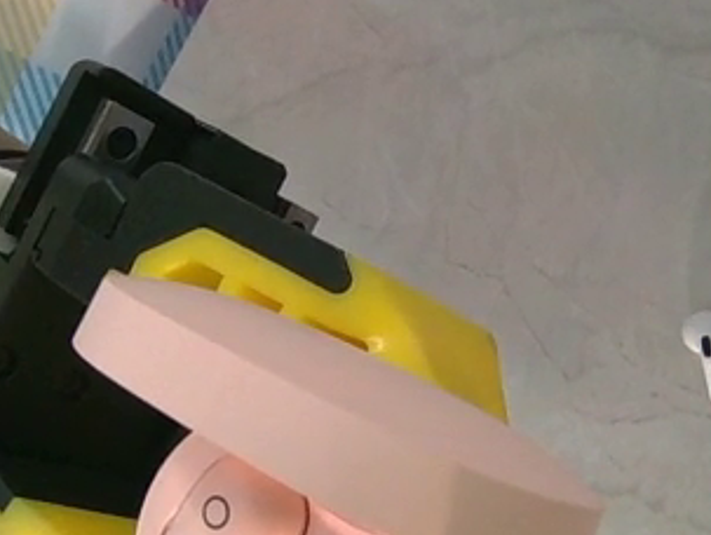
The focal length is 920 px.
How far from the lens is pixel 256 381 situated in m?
0.078

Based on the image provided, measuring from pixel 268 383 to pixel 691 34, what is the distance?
1.162ft

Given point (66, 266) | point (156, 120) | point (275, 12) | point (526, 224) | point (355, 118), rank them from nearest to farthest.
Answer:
point (66, 266) < point (156, 120) < point (526, 224) < point (355, 118) < point (275, 12)

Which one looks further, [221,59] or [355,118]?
[221,59]

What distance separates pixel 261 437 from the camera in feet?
0.253

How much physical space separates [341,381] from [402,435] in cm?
1.2

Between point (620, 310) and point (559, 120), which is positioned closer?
point (620, 310)

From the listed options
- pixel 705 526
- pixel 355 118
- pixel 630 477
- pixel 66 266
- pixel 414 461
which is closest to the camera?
pixel 414 461

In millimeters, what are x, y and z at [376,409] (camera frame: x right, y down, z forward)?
(2, 12, 79)

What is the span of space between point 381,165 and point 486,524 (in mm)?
421

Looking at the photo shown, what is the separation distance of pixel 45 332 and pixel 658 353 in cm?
25.7

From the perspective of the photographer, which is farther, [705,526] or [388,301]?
[705,526]

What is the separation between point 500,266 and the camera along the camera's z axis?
0.414 metres

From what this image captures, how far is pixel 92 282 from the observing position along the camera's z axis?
140 millimetres

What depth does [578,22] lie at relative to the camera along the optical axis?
0.428 m

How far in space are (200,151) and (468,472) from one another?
111mm

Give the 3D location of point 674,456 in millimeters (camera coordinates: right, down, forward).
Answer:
(115, 68, 333)

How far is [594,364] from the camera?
366 millimetres

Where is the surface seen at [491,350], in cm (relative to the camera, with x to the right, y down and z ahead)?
(2.0, 1.2, 13.6)

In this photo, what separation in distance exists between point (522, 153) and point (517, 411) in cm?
12.0

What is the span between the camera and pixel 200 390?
81 millimetres

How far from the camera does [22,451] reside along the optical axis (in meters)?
0.159

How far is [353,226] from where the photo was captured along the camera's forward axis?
489 mm
